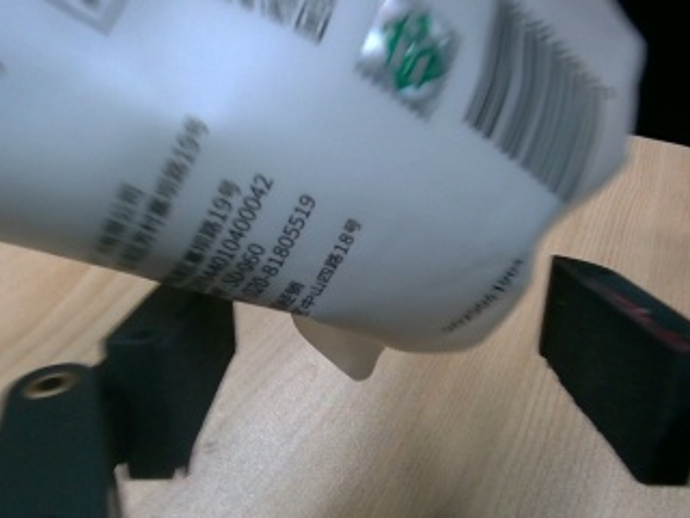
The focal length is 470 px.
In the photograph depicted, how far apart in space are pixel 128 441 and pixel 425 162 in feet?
0.19

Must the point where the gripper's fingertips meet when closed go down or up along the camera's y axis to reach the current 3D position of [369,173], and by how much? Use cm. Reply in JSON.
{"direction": "up", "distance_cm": 1.8}

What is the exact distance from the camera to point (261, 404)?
0.16m

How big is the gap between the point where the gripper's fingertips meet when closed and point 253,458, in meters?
0.07

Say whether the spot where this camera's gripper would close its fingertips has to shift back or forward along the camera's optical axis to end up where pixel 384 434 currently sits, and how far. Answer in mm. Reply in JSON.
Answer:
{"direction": "forward", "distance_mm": 39}

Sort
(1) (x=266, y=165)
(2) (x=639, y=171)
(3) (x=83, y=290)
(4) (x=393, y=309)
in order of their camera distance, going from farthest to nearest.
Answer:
1. (2) (x=639, y=171)
2. (3) (x=83, y=290)
3. (4) (x=393, y=309)
4. (1) (x=266, y=165)

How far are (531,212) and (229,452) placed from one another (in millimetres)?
120

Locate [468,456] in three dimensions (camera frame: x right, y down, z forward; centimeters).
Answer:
(3.9, 6.2, 14.6)

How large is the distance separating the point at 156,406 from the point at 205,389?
0.01 metres

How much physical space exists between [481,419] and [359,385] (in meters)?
0.04

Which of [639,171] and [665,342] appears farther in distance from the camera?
[639,171]

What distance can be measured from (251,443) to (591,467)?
0.350ft

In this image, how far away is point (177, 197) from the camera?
0.182ft

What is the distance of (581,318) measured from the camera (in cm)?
8.8

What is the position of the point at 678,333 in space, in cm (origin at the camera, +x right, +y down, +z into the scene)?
(5.1, 1.1, 7.1)

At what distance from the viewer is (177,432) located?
0.07m

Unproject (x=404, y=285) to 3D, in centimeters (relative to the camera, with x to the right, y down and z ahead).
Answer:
(0.9, 0.4, 7.3)

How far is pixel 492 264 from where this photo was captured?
7.5 centimetres

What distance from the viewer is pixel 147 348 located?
63 mm

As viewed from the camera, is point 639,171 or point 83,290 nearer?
point 83,290

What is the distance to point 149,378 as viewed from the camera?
0.06 meters

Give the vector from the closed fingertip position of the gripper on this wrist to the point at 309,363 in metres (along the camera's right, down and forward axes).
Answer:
(-0.023, 0.032, 0.061)

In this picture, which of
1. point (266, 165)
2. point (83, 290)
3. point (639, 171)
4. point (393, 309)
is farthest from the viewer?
point (639, 171)

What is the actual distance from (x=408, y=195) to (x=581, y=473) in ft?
0.41

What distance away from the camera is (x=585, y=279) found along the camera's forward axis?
0.290ft

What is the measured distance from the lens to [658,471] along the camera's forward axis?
0.239 feet

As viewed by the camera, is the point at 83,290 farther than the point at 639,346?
Yes
